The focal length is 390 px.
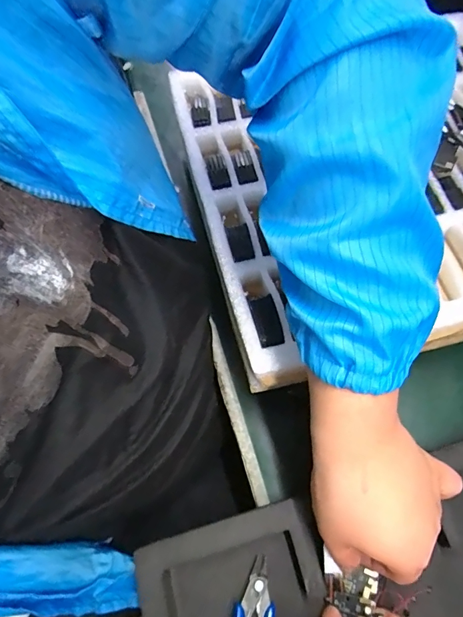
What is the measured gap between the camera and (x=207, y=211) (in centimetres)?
35.5

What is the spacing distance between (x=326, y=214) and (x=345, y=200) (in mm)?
12

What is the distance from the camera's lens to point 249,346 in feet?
0.960

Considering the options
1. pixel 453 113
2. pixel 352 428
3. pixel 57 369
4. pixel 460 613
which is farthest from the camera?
pixel 453 113

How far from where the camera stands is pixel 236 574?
30.9cm

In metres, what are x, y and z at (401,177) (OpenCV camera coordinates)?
(0.077, -0.059, 0.173)

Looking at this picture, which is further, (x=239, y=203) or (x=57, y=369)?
(x=239, y=203)

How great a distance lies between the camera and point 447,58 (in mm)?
188

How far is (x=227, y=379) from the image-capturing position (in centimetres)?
38.1

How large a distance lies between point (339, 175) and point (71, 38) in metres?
0.141

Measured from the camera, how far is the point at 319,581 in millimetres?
286

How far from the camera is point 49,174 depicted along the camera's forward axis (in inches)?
7.61

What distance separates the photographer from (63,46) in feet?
0.631

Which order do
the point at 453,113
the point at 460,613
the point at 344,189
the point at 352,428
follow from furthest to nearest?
the point at 453,113 > the point at 460,613 > the point at 352,428 > the point at 344,189

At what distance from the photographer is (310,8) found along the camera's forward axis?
17.1 centimetres

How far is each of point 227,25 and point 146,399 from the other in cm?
23.6

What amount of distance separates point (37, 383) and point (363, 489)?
20.2 cm

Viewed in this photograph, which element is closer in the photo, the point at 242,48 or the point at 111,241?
the point at 242,48

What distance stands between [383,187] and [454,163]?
9.54 inches

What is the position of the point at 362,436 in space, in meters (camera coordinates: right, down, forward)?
(0.076, 0.074, 0.219)

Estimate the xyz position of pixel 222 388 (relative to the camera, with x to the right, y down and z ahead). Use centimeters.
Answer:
(-0.7, 7.8, 38.0)

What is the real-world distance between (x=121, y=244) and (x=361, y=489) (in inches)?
8.36

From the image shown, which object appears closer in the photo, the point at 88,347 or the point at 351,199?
the point at 351,199
